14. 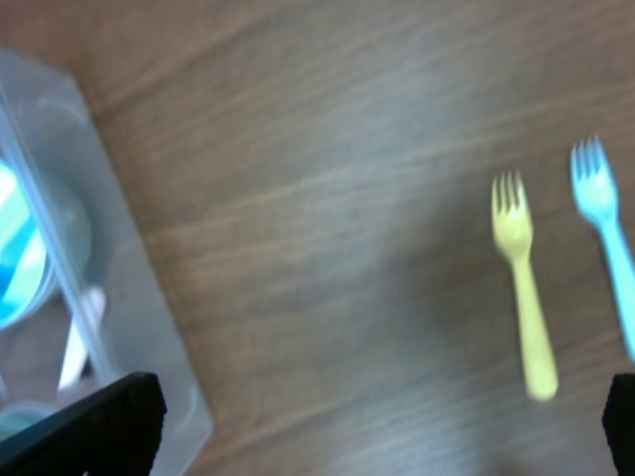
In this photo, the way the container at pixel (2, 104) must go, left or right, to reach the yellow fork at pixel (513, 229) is right.
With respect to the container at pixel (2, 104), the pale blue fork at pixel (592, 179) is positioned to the right in the frame.
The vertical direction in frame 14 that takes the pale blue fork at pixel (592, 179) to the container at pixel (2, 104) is up.
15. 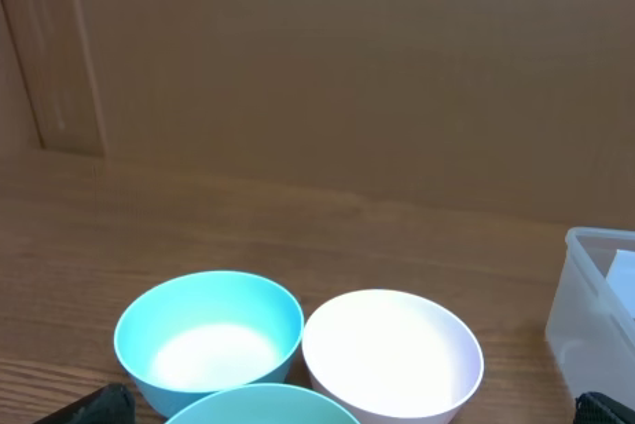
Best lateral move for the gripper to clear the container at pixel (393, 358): left.
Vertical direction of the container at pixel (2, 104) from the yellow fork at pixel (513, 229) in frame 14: up
